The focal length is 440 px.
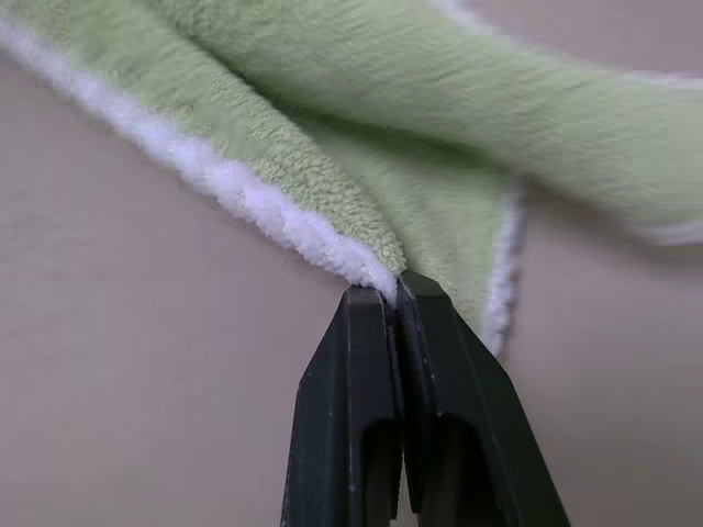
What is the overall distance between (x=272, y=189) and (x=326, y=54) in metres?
0.030

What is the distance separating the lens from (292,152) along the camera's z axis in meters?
0.091

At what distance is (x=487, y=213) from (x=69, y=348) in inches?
4.08

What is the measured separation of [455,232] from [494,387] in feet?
0.162

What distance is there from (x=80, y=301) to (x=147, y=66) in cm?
5.4

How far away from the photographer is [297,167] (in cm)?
9.1

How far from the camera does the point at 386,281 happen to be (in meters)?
0.087

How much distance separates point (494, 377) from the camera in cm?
6.6

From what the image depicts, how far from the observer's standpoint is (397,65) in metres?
0.089

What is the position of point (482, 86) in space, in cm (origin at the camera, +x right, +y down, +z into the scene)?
(2.9, -3.7, 9.1)

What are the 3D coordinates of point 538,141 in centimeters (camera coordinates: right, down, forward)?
(4.2, -2.6, 9.3)

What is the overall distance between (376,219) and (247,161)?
0.030 m

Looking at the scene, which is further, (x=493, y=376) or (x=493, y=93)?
(x=493, y=93)

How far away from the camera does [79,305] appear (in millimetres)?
99

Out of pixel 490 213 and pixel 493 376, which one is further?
pixel 490 213

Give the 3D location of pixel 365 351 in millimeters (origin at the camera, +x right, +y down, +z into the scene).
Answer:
(3, 14, 67)

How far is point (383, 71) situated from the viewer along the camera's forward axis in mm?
89

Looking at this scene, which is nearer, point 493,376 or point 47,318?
point 493,376

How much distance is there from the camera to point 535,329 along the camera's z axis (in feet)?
0.343

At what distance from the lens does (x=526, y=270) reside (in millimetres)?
107

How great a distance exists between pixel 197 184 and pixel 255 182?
1.4cm
